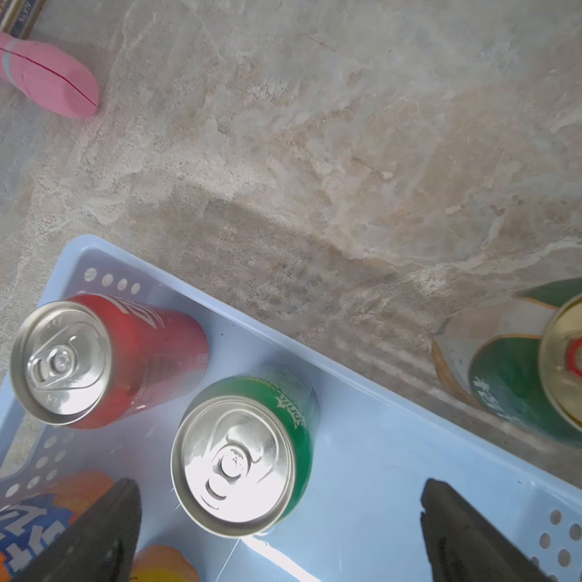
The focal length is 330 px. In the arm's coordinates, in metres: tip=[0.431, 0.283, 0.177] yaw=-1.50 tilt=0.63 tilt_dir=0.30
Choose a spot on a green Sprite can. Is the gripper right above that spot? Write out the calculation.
Green Sprite can: pixel (243, 441)
Where the gripper would land: (298, 454)
Error right in the picture ≈ -0.023 m
Error up in the picture ≈ 0.004 m
Picture right, in the arm's axes = (cos(yaw), sin(yaw)) = (cos(-1.50), sin(-1.50)) = (0.071, -0.997)
Picture up, in the arm's axes = (-sin(yaw), cos(yaw)) = (0.997, 0.071)
Move = error right × picture right + error up × picture up = -0.023 × (0.071, -0.997) + 0.004 × (0.997, 0.071) = (0.002, 0.023) m
Target = tip + move = (0.431, 0.283) + (0.002, 0.023) = (0.433, 0.306) m
Distance to move = √(0.002² + 0.023²) = 0.023 m
Lined up (within 0.02 m)? 0.023 ≥ 0.02, so no
